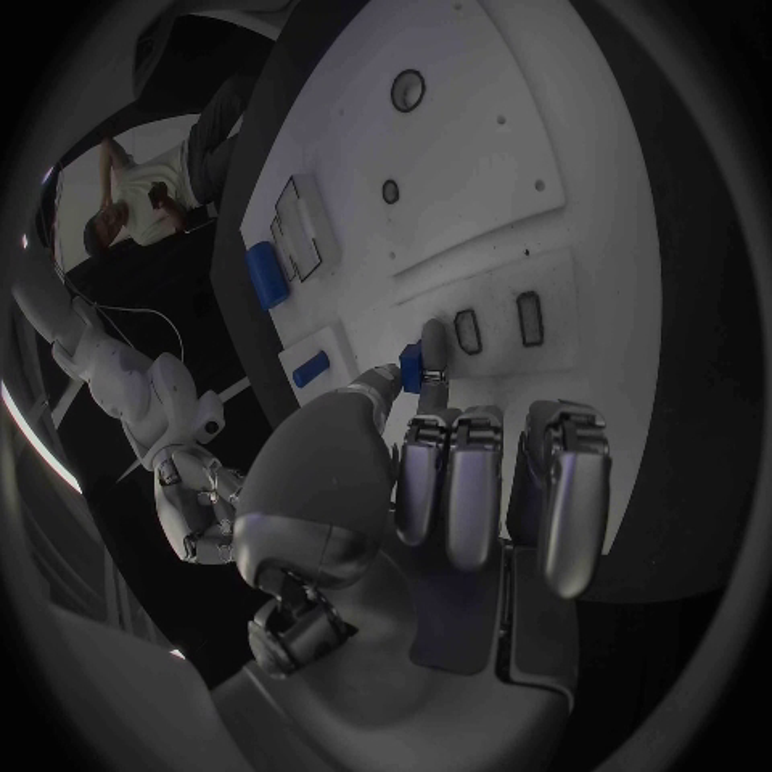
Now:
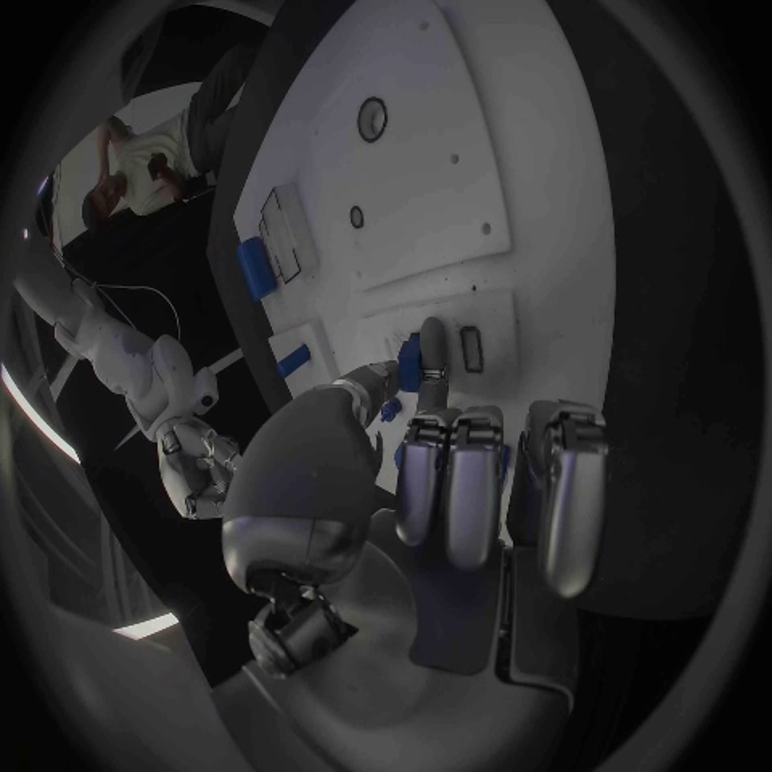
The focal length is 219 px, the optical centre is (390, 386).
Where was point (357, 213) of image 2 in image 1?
[391, 187]
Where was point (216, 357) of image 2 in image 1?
[223, 386]
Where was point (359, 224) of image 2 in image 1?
[393, 198]
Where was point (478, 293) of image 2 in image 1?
[532, 256]
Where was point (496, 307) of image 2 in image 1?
[554, 268]
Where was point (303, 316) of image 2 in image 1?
[320, 320]
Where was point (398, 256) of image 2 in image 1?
[441, 226]
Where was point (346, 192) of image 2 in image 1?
[378, 166]
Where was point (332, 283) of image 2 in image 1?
[356, 276]
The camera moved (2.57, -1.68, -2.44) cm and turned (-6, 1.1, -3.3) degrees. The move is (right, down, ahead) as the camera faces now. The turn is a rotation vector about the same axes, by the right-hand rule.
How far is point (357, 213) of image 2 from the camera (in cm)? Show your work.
Match in image 1: (391, 187)
Lens distortion: too large to triangulate
Depth by eye: about 12.5 cm
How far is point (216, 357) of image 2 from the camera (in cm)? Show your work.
Match in image 1: (223, 386)
Lens distortion: too large to triangulate
Depth by eye: about 83.2 cm
